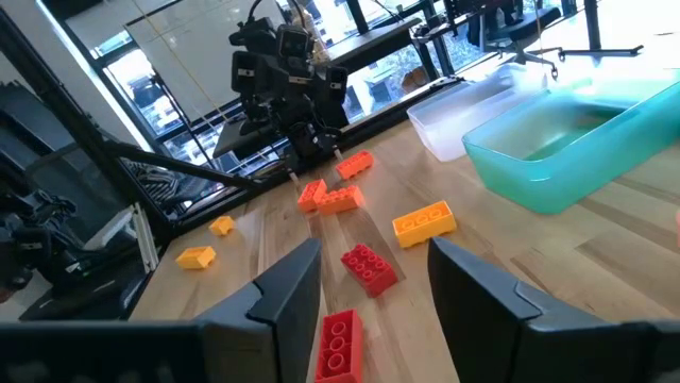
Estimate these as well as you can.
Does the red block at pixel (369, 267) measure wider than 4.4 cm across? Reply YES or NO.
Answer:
NO
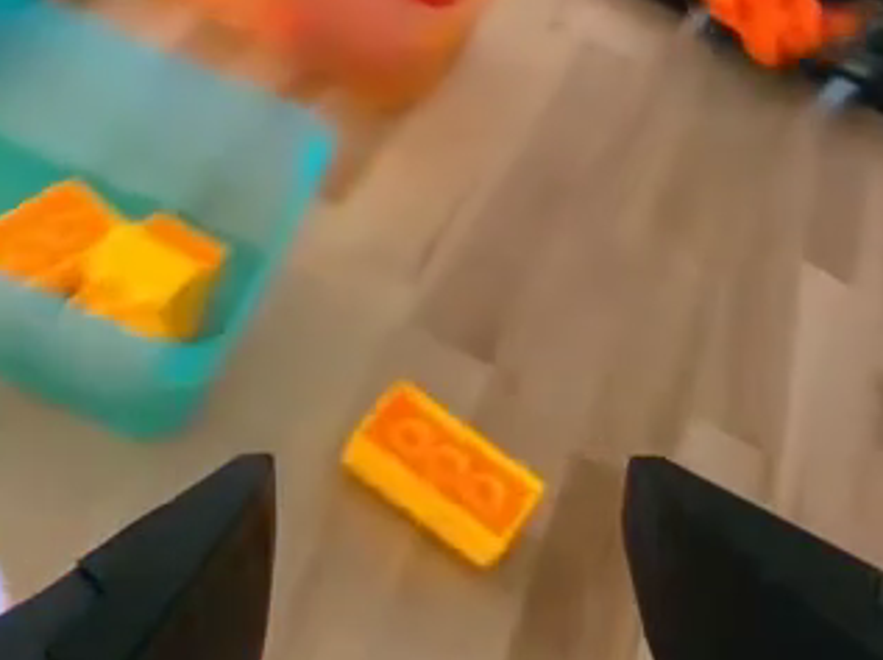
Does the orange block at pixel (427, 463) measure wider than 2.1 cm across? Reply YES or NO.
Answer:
YES
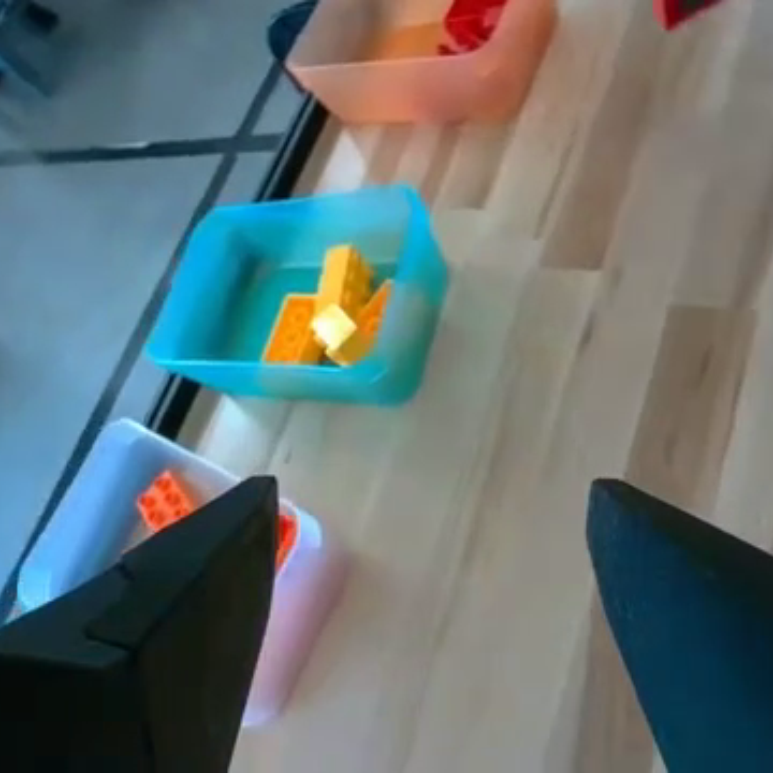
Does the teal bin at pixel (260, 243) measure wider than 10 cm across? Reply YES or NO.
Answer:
YES
